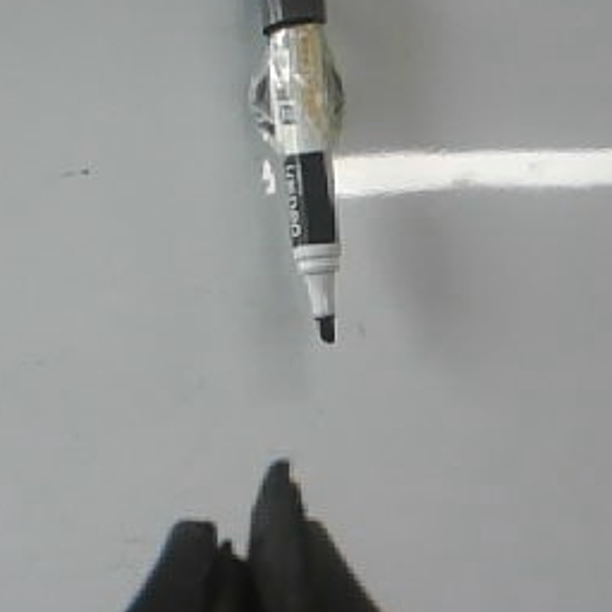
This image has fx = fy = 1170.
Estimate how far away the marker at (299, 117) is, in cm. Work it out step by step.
Physical span ≈ 2.5 cm
Edge pixels: (259, 117), (340, 117)
Span in the image = 340 − 259 = 81 px
Distance = focal length × physical span ÷ span in the image = 1170 × 2.5 ÷ 81 = 36.1 cm
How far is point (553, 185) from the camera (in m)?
0.38
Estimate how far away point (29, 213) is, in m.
0.38
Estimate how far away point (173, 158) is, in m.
0.38
